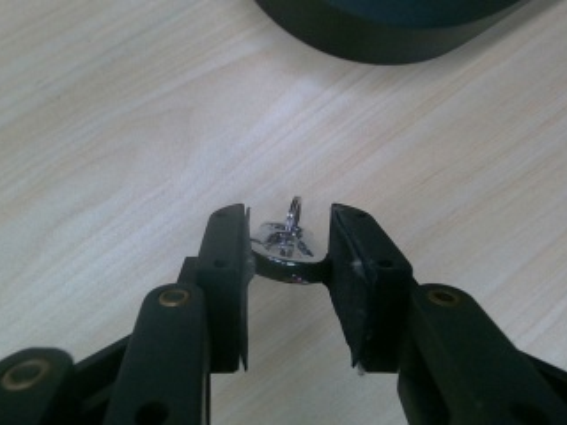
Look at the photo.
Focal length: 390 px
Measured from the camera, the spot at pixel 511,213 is 7.4 inches away.
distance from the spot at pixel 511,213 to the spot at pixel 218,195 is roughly 5.4 inches
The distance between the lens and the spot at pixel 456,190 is 7.3 inches.
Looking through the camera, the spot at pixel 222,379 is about 6.2 inches away.
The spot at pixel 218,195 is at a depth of 6.6 inches.
